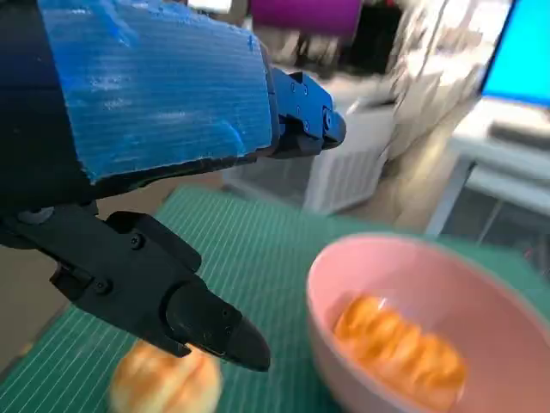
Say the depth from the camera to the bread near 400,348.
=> Roughly 27.7 cm
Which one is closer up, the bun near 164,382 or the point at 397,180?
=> The bun near 164,382
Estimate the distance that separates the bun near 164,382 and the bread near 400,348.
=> Roughly 18.5 cm
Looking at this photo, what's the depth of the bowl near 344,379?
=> Roughly 22.0 cm
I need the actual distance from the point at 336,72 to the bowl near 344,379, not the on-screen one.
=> Roughly 165.7 cm
